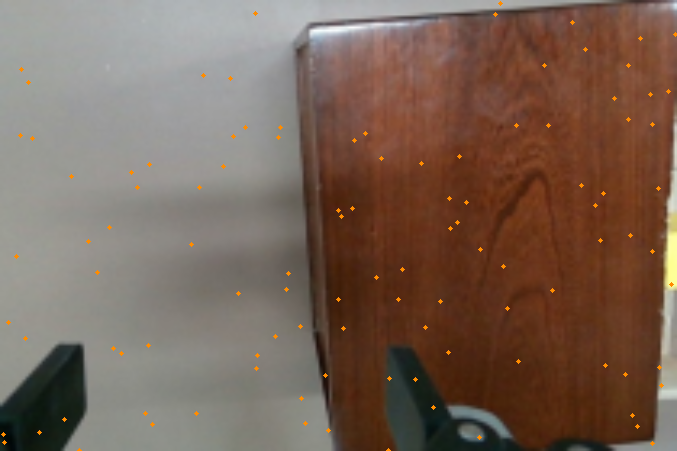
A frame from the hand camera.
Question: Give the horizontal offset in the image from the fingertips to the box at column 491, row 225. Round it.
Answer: Right: 7 inches.

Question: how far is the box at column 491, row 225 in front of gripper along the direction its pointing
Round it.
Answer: 8 inches.

